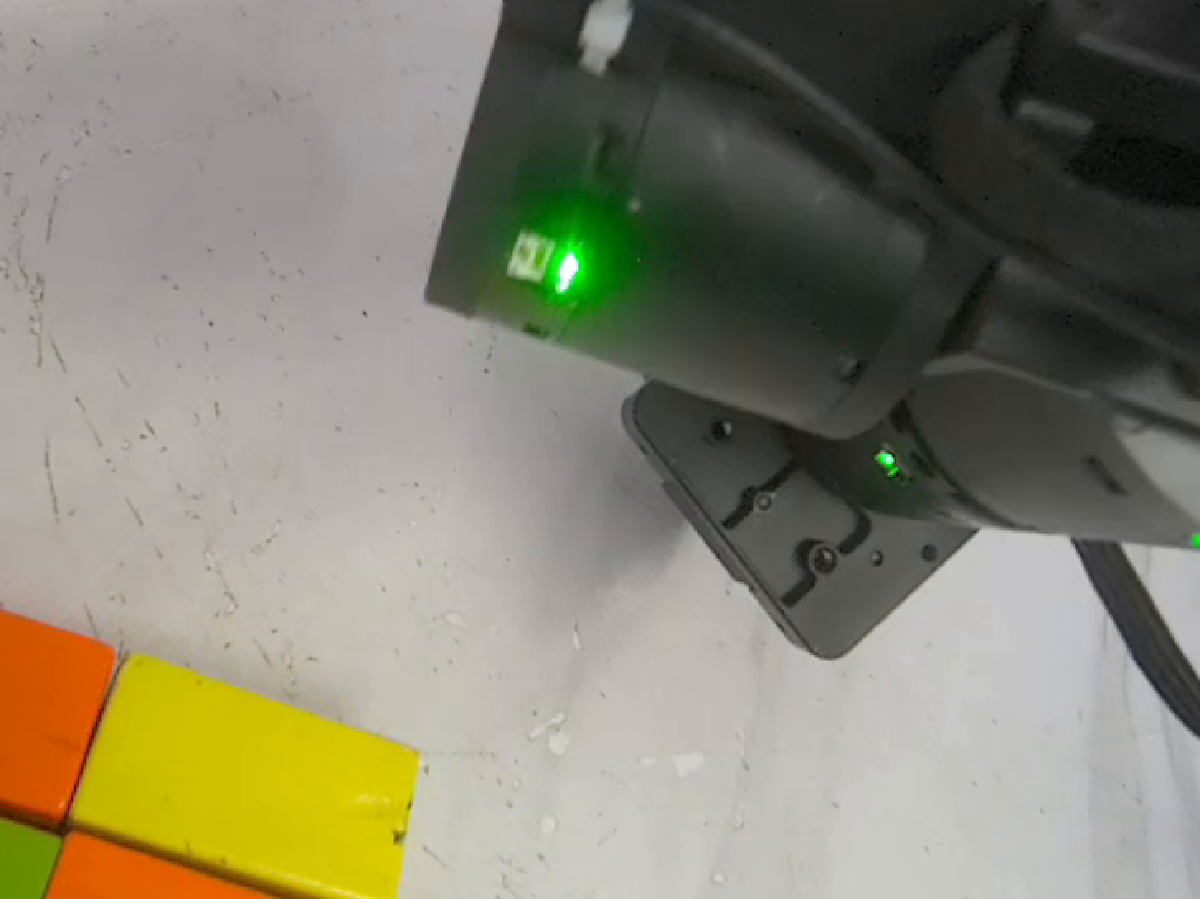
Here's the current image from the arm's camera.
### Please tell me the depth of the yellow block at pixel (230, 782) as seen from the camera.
about 20.2 cm

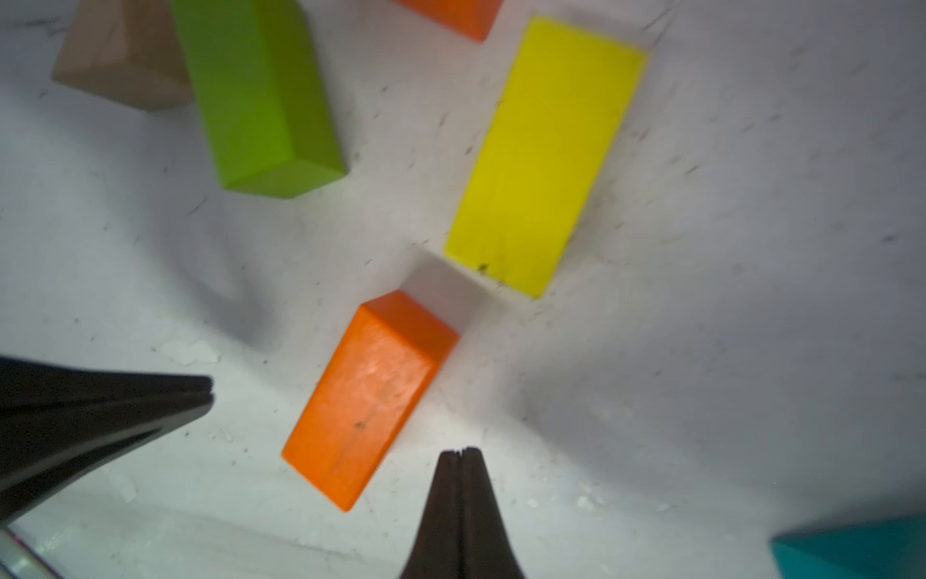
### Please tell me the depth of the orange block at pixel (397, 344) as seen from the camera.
about 9.5 cm

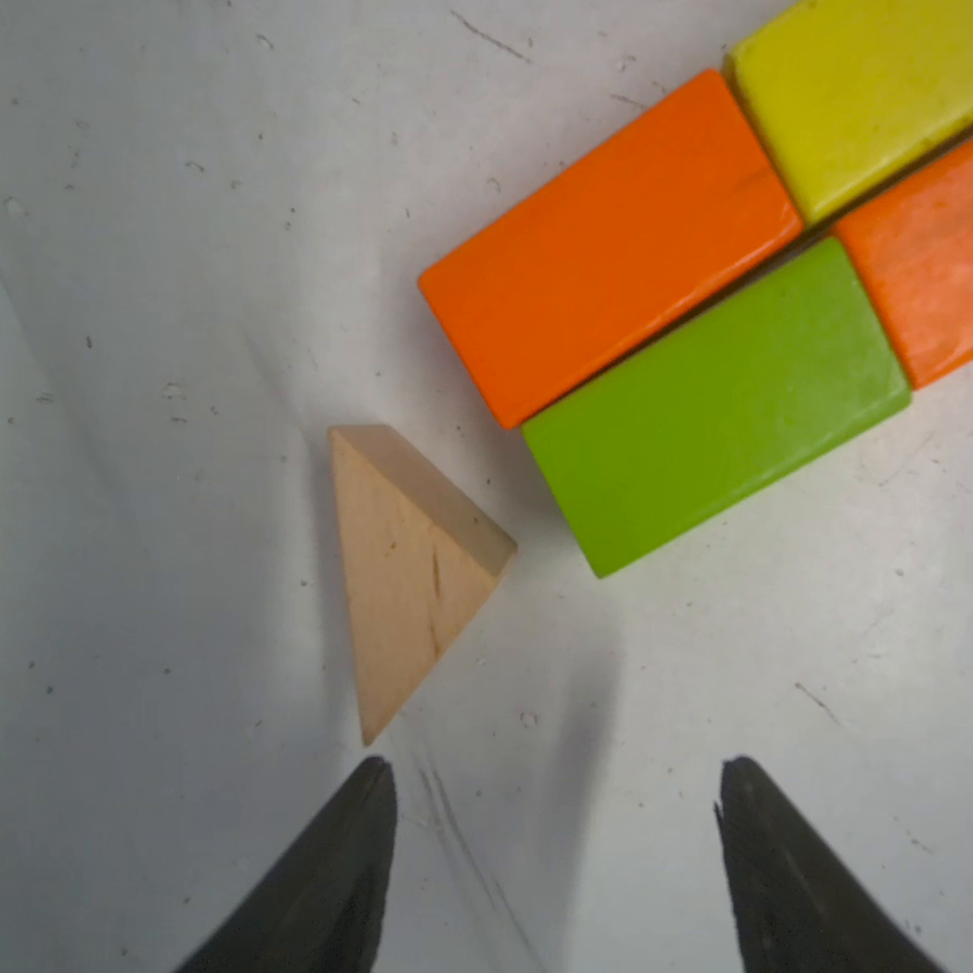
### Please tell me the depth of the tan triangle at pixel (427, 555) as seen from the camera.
about 9.9 cm

